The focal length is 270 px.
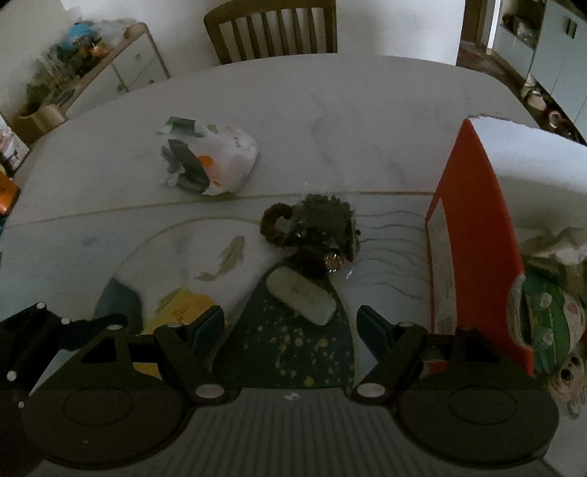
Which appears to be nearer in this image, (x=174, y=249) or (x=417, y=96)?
(x=174, y=249)

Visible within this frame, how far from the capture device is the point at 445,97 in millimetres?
284

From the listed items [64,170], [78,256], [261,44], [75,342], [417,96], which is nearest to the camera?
[75,342]

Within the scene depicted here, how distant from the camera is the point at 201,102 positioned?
34.3 cm

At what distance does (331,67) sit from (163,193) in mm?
289

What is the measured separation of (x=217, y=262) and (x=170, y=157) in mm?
125

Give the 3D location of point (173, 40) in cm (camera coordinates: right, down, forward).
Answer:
(-49.6, -84.3, 83.7)

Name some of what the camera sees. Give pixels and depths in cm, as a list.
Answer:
- red carton (473, 228): 11.8 cm
- pale oblong bar (301, 295): 18.0 cm
- crumpled plastic packet (209, 161): 22.2 cm

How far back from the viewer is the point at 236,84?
35.0 centimetres

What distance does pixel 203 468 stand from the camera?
0.032 m

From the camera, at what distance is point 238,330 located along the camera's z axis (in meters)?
0.192

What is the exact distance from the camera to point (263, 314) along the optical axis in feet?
0.640

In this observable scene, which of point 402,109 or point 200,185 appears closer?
point 200,185

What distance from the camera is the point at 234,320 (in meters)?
0.196

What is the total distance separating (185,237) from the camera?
237 mm

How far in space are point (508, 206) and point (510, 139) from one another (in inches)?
2.96

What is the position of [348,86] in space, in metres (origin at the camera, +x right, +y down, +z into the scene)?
(0.074, -0.203, 0.310)

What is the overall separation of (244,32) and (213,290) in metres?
0.974
